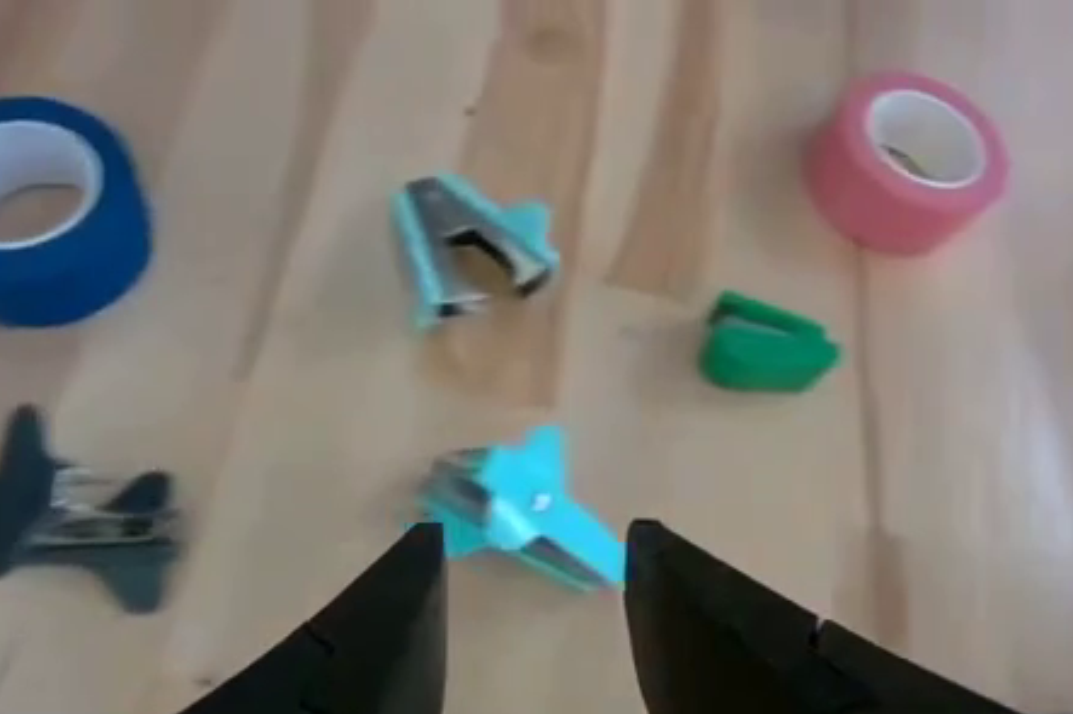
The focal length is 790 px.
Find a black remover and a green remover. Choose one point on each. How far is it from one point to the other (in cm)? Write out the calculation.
Black remover: at (44, 524), depth ≈ 16.0 cm
Green remover: at (766, 344), depth ≈ 23.6 cm
Gap across the image ≈ 18.1 cm
Depth gap = 23.6 - 16.0 = 7.6 cm
Distance = √(gap across the image² + depth gap²) = √(18.1² + 7.6²) = 19.6 cm
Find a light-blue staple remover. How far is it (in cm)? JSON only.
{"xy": [524, 514], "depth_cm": 18.3}
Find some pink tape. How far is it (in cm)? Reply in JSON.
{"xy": [907, 160], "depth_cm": 27.7}
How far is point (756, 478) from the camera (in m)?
0.23
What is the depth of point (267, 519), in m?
0.21
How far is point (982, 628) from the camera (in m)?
0.23
